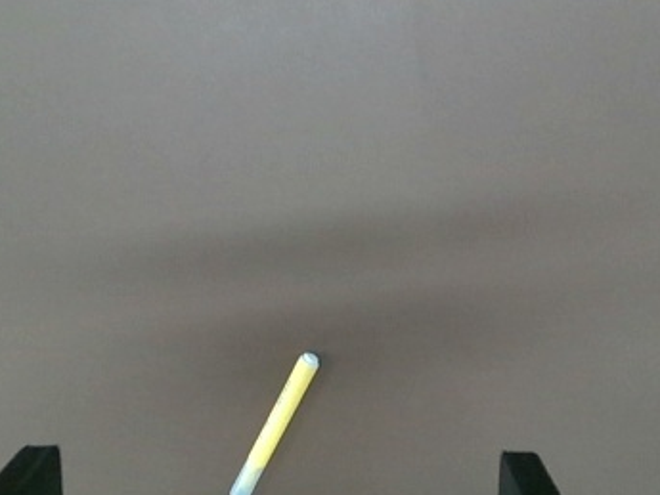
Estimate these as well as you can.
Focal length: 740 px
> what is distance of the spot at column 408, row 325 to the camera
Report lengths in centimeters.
57.0
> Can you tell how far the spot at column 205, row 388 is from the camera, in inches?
22.9
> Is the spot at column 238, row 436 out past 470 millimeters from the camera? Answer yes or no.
Yes
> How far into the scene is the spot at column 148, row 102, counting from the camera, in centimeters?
53.1
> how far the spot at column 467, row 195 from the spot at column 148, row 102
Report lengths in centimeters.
24.3
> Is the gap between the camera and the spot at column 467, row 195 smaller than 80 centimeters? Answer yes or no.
Yes
